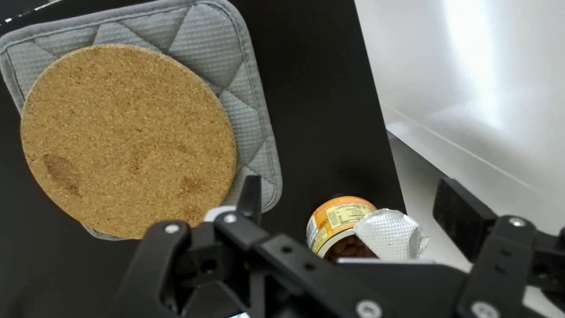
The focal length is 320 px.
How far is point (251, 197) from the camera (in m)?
0.137
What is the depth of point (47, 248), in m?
0.332
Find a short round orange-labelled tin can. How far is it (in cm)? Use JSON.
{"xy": [340, 216], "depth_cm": 30.6}
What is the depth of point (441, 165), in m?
0.532
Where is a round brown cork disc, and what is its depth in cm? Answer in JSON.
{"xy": [132, 141], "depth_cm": 28.2}
